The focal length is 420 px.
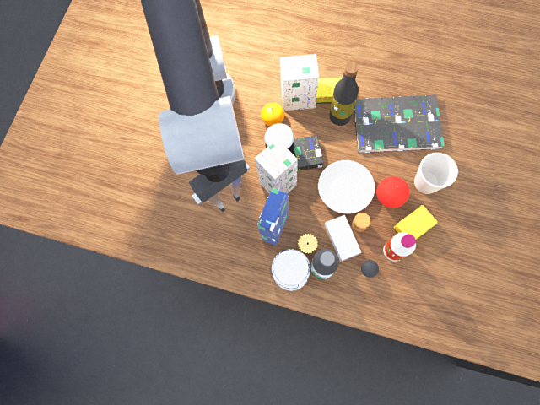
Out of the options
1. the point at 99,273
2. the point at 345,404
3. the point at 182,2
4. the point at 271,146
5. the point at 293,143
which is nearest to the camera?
the point at 182,2

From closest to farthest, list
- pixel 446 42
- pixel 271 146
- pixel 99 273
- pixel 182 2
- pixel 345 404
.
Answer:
pixel 182 2, pixel 271 146, pixel 446 42, pixel 345 404, pixel 99 273

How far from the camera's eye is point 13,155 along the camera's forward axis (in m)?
1.18

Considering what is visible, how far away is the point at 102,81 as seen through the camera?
48.38 inches

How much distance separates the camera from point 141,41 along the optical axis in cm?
126.0

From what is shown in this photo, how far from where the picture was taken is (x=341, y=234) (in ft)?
3.41

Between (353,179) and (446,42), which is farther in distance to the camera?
(446,42)

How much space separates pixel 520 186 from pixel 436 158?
0.25m

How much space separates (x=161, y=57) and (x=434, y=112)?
2.588 ft

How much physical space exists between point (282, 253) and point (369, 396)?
46.04 inches

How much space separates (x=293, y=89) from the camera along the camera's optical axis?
1066mm

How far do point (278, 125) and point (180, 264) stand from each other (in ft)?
1.42

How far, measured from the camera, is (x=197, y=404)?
5.957ft

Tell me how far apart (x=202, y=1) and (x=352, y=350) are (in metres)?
1.51

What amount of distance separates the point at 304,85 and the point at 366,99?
204mm

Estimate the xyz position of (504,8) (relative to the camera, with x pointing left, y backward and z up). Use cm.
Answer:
(-69.3, -123.0, 57.1)

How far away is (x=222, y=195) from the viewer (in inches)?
43.83

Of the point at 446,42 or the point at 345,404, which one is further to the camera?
the point at 345,404

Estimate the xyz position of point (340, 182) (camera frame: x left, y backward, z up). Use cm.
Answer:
(-18.6, -110.3, 5.2)

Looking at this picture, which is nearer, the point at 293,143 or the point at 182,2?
the point at 182,2

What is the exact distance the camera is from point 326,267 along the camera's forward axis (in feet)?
2.99

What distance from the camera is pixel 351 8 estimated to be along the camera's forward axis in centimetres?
125.6

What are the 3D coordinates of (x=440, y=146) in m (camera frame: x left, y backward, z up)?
(-0.451, -1.102, 0.148)
